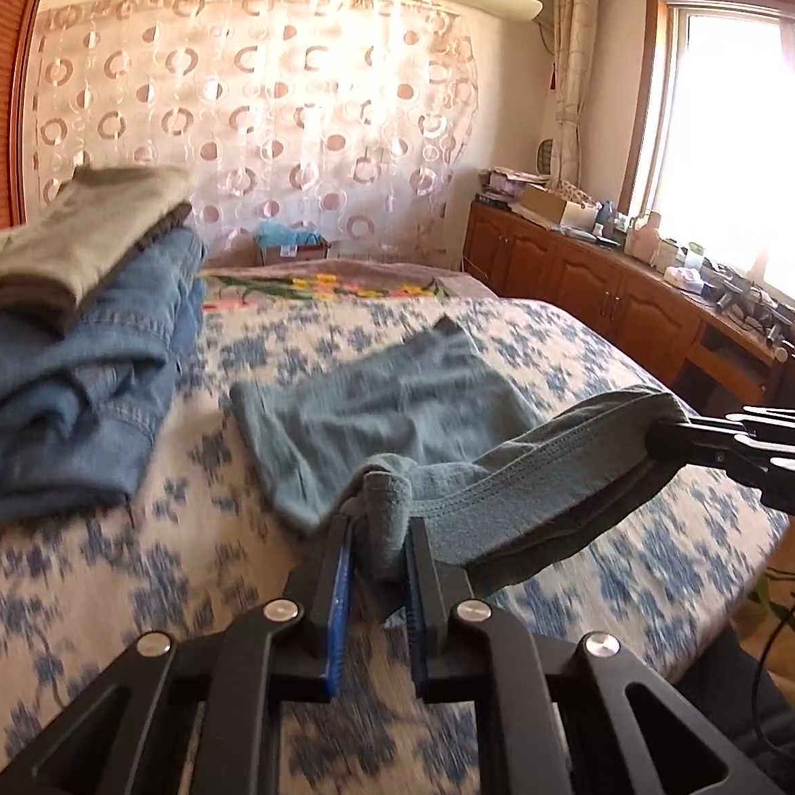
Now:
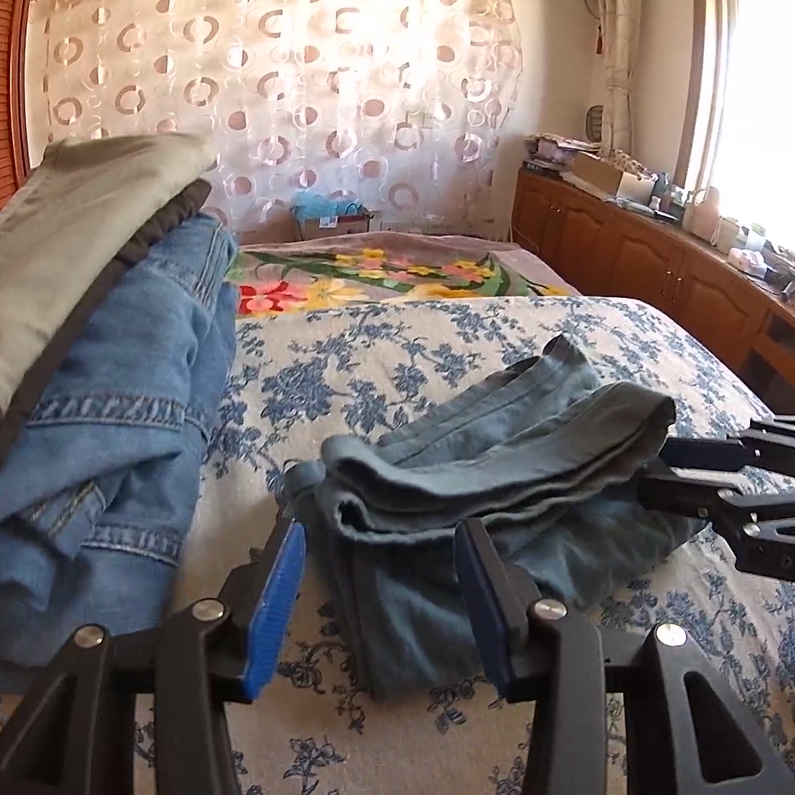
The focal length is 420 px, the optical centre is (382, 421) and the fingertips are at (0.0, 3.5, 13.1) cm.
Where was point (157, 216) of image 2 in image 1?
[160, 221]
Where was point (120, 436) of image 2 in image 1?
[134, 336]
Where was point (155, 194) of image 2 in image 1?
[160, 207]
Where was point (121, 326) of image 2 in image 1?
[136, 282]
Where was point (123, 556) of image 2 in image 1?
[120, 422]
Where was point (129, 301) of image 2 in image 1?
[141, 270]
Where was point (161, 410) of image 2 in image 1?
[158, 329]
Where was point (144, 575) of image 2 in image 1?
[132, 435]
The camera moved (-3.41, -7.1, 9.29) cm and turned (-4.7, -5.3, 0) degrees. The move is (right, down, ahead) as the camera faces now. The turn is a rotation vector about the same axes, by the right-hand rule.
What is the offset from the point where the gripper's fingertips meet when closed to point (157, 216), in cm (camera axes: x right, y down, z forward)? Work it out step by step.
In image 1: (160, 221)
Lens distortion: too large to triangulate
Depth by eye ≈ 16.8 cm
Right of the camera ≈ -11.1 cm
Down from the camera ≈ -10.1 cm
Offset = (right, down, depth) - fingertips = (-11.1, -10.1, 16.8) - (0.0, 3.5, 13.1) = (-11.1, -13.6, 3.7) cm
Would closing now pinch that exact spot? no
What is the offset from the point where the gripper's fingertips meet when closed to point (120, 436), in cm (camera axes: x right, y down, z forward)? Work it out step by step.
In image 1: (134, 336)
Lens distortion: too large to triangulate
Depth by eye ≈ 12.2 cm
Right of the camera ≈ -8.9 cm
Down from the camera ≈ 0.5 cm
Offset = (right, down, depth) - fingertips = (-8.9, 0.5, 12.2) - (0.0, 3.5, 13.1) = (-8.9, -3.0, -0.9) cm
Would closing now pinch that exact spot? no
